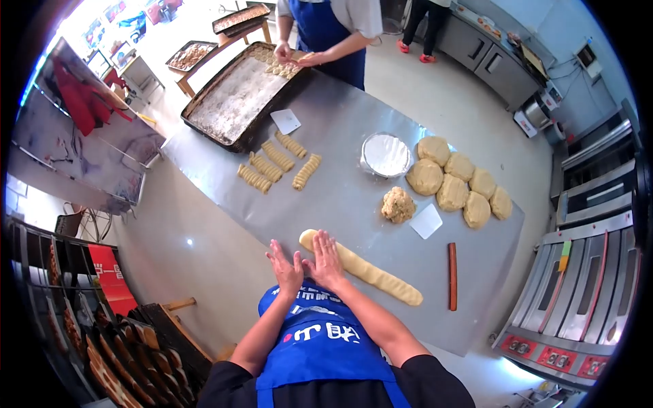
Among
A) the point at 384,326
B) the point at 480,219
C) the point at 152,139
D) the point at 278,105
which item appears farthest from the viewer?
the point at 152,139

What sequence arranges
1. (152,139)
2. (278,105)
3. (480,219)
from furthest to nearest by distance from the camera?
(152,139), (278,105), (480,219)

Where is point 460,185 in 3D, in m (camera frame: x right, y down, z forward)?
(0.537, -0.062, 0.734)

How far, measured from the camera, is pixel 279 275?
0.575m

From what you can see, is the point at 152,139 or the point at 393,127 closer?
the point at 393,127

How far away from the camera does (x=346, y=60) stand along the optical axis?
847 millimetres

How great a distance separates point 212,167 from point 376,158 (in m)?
0.673

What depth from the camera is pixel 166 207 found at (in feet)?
5.064

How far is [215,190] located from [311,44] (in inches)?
30.28

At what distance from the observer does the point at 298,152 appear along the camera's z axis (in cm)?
80.7

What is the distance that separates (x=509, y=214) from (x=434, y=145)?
49.3 cm

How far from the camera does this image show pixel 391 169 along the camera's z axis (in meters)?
0.777

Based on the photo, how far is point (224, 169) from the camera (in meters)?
0.782

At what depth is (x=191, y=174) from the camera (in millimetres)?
773

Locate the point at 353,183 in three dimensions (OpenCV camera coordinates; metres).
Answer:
(0.094, -0.064, 0.779)

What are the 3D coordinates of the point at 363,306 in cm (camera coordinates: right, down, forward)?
(9.2, 28.4, 50.5)

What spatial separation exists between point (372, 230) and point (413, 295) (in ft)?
0.942

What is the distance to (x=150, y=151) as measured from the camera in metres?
1.499

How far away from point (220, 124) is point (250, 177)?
0.302 metres

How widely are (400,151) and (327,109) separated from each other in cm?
38.8

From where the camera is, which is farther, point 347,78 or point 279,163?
point 347,78

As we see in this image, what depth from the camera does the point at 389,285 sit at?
2.179ft

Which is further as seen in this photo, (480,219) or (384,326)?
(480,219)
